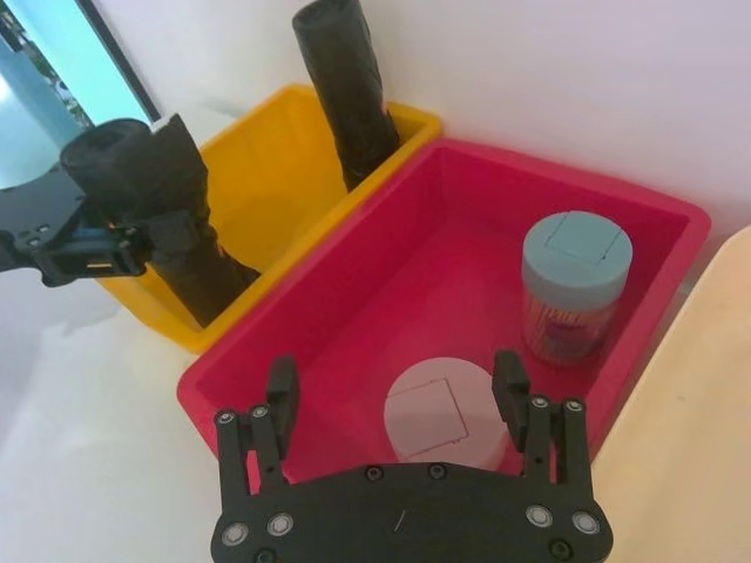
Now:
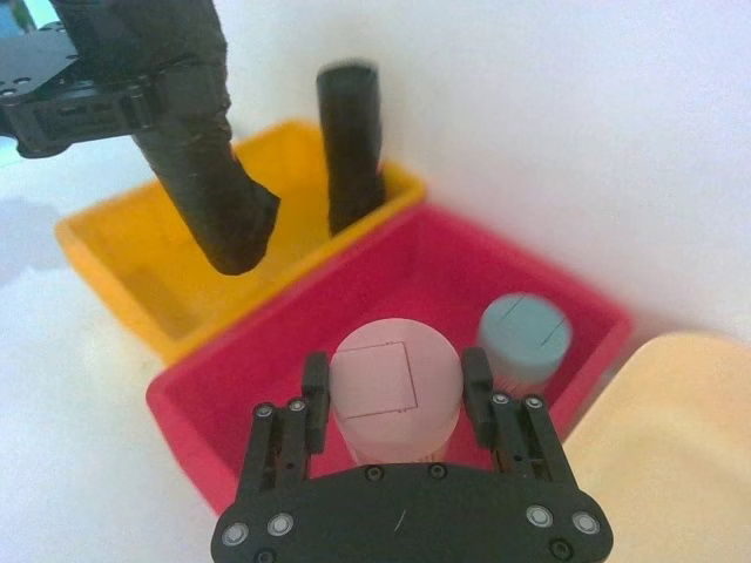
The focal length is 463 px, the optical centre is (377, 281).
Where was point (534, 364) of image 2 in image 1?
[591, 286]
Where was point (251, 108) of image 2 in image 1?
[251, 85]
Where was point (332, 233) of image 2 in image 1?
[348, 193]
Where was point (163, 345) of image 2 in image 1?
[190, 339]
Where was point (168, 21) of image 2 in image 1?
moved
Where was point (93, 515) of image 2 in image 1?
[161, 517]
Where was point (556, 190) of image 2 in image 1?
[588, 83]
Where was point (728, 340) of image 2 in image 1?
out of view
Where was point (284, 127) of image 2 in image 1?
[283, 94]
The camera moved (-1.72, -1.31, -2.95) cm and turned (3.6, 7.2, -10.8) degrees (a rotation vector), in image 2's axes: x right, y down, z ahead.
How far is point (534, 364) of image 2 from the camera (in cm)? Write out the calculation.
In image 1: (591, 286)
Lens distortion: small
Corrected for the turn = (591, 286) rotated by (-3.6, -7.2, 10.8) degrees = (518, 347)
Parallax in y = 347 - 364 = -17 px
Pixels from centre = 347 - 281 = 66 px
Depth = (focal length · move down - pixels from centre · move ahead) / parallax = (463 · (-1.31) - 66 · (-2.95)) / (-17) = (-606.53 - (-194.7)) / (-17) = -411.83 / (-17) = 24.2 cm
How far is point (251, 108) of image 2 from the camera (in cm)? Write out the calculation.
In image 1: (251, 85)
Lens distortion: small
Corrected for the turn = (251, 85) rotated by (-3.6, -7.2, 10.8) degrees = (228, 86)
Parallax in x = 228 - 251 = -23 px
Pixels from centre = 228 - 377 = -149 px
Depth = (focal length · move right - pixels from centre · move ahead) / parallax = (463 · (-1.72) - (-149) · (-2.95)) / (-23) = (-796.36 - 439.55) / (-23) = -1235.91 / (-23) = 53.7 cm
